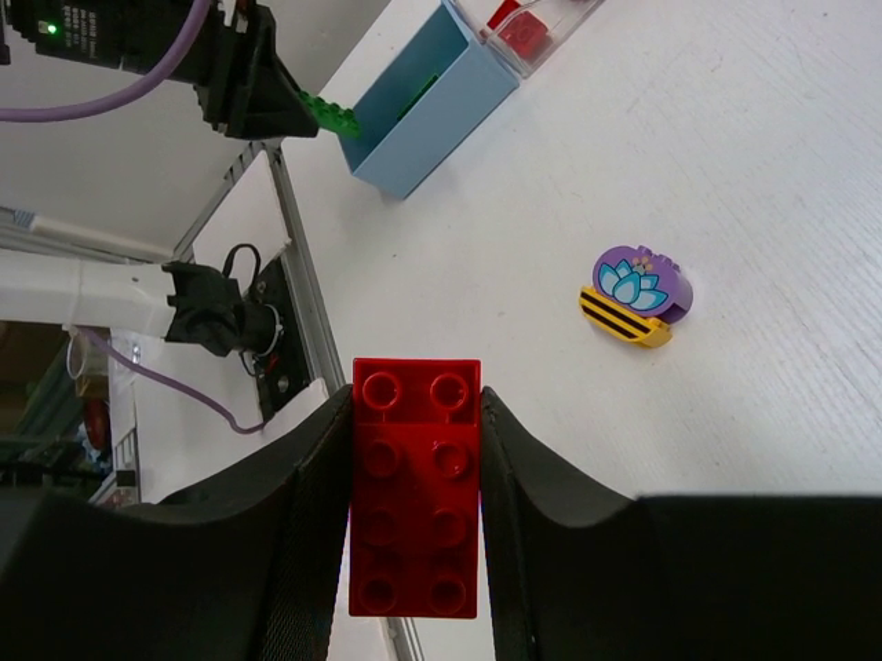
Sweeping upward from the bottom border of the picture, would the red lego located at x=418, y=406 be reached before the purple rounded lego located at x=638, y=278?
yes
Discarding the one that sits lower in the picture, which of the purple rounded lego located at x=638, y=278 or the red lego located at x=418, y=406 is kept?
the purple rounded lego
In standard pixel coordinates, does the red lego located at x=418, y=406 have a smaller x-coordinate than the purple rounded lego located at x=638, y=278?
yes
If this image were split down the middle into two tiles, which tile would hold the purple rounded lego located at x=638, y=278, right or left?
right
